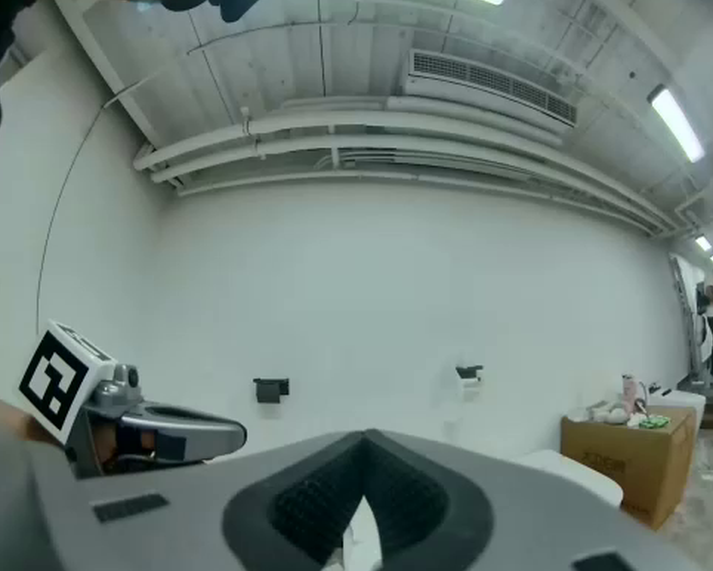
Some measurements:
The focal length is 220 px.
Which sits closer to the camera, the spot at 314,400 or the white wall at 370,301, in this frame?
The spot at 314,400.
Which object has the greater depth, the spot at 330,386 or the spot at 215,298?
The spot at 215,298.
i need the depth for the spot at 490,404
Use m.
1.14 metres.
